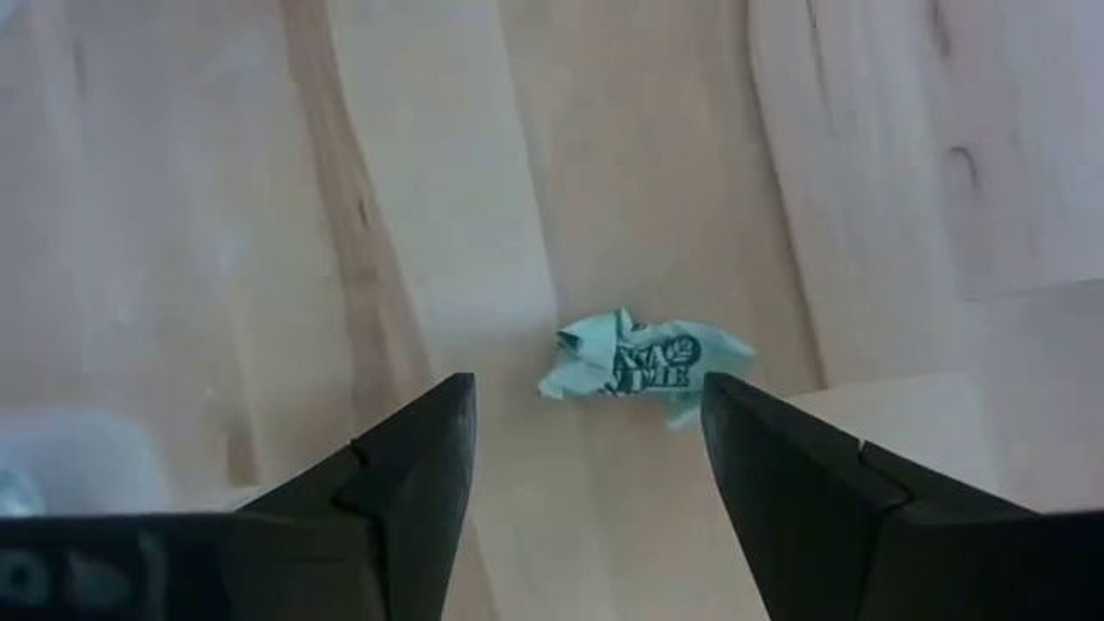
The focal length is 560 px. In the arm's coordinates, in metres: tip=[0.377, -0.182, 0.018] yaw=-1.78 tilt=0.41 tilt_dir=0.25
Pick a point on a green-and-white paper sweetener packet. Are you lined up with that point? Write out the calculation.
Green-and-white paper sweetener packet: at (627, 359)
Going straight down, the gripper lands at: (611, 393)
Offset right in the picture ≈ 0.003 m
Offset up in the picture ≈ 0.008 m
Picture right, in the arm's axes = (cos(yaw), sin(yaw)) = (cos(-1.78), sin(-1.78)) = (-0.208, -0.978)
Picture up, in the arm's axes = (-sin(yaw), cos(yaw)) = (0.978, -0.208)
Move = offset right × picture right + offset up × picture up = 0.003 × (-0.208, -0.978) + 0.008 × (0.978, -0.208) = (0.007, -0.005) m
Goal = tip + move = (0.377, -0.182) + (0.007, -0.005) = (0.384, -0.187) m
Distance to move = √(0.007² + (-0.005)²) = 0.009 m
Lined up (within 0.02 m)? 0.009 < 0.02, so yes
